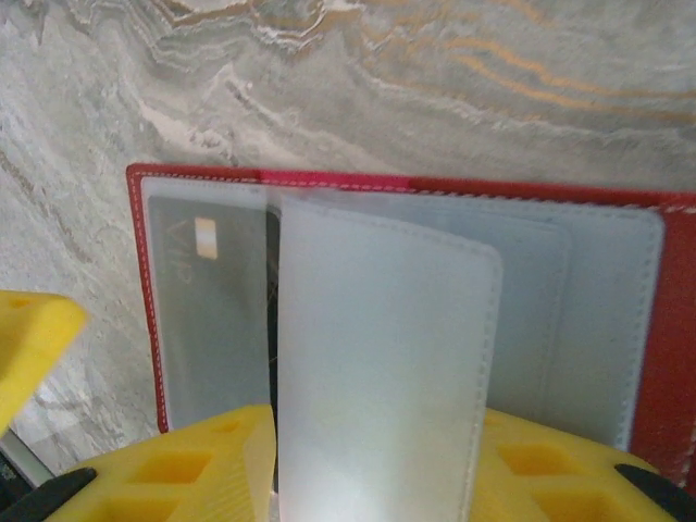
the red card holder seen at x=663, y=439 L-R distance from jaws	5.3 centimeters to the right
